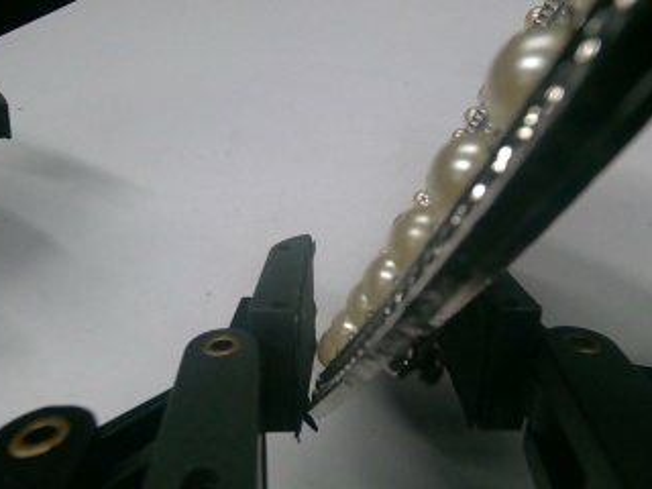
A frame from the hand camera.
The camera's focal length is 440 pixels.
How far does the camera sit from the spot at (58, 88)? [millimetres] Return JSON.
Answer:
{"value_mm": 300}
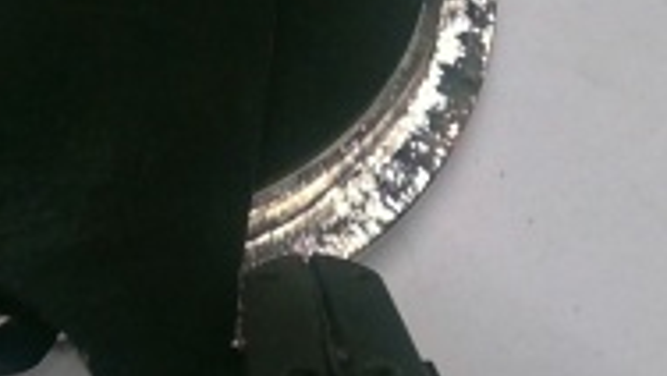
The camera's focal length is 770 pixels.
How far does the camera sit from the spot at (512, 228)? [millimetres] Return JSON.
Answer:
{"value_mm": 139}
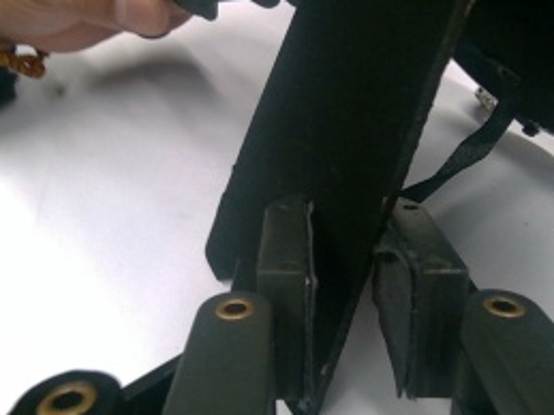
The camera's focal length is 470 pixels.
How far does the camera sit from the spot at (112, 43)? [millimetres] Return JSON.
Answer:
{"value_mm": 271}
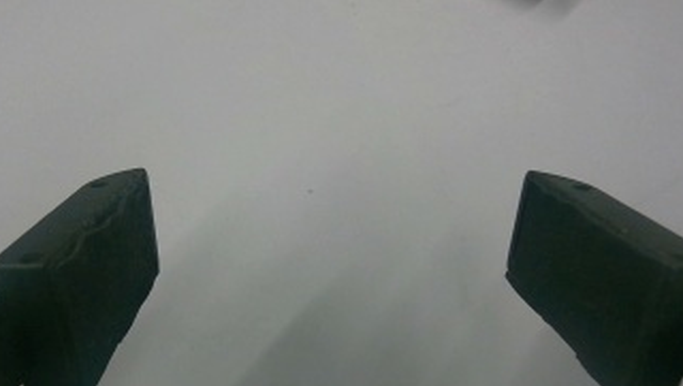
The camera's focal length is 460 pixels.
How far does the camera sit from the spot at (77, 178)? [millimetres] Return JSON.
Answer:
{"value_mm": 162}
